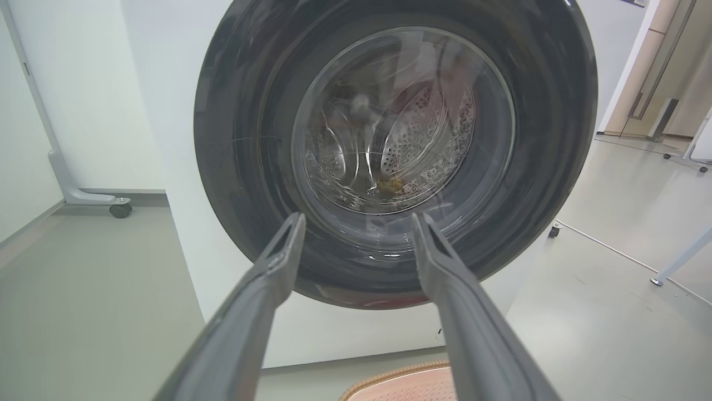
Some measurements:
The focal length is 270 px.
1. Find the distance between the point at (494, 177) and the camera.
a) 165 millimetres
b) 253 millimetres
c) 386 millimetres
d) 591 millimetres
c) 386 millimetres
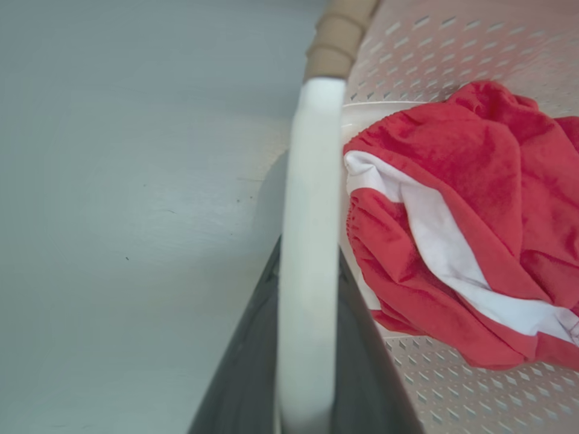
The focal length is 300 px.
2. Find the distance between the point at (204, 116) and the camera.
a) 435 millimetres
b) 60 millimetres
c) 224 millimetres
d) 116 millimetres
c) 224 millimetres
